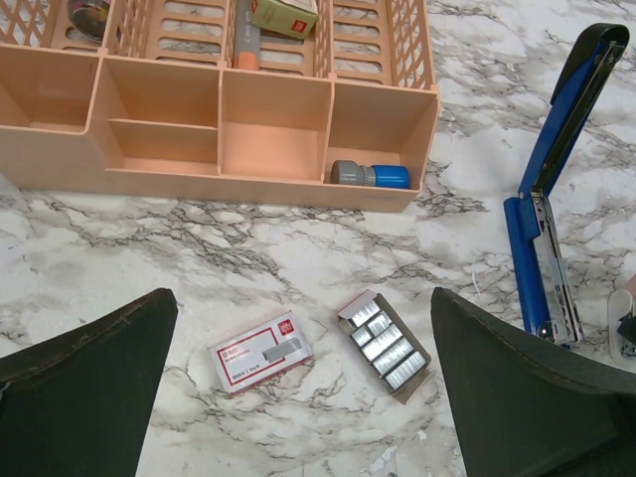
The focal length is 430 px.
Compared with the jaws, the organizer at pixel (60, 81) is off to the left.
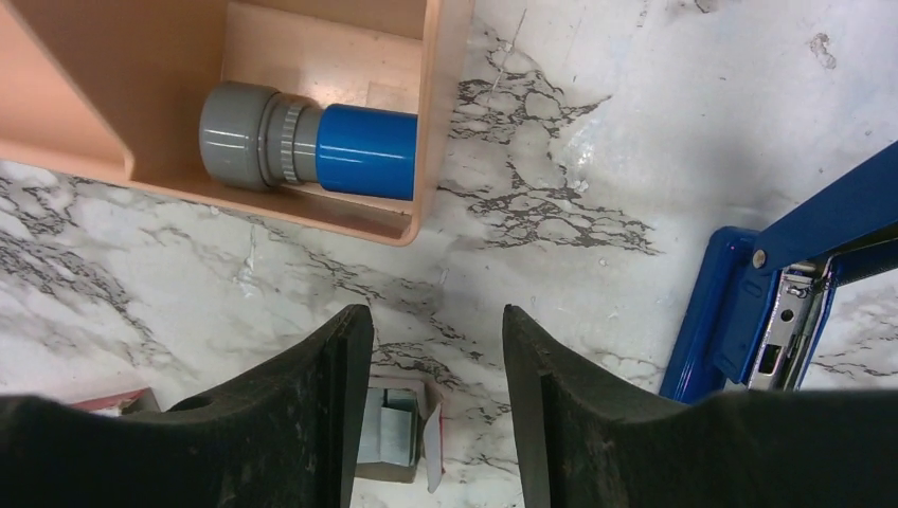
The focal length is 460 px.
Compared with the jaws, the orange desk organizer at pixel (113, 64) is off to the left.
